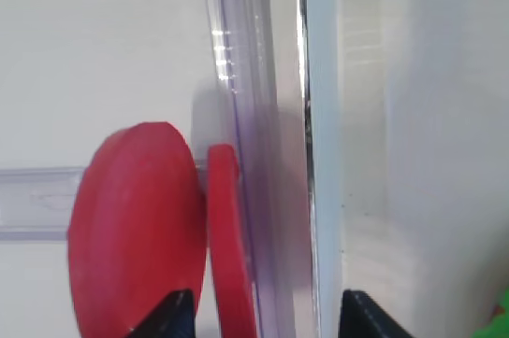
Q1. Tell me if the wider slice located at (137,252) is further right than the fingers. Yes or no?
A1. no

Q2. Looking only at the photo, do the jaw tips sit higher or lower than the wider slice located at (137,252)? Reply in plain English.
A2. In the photo, the jaw tips appear lower than the wider slice located at (137,252).

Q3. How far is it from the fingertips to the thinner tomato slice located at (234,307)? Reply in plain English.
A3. Straight-line range from the fingertips to the thinner tomato slice located at (234,307): 9 mm.

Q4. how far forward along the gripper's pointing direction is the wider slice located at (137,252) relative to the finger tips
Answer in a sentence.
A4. The wider slice located at (137,252) lies ahead of the gripper tips, along the gripper axis, by 12 mm.

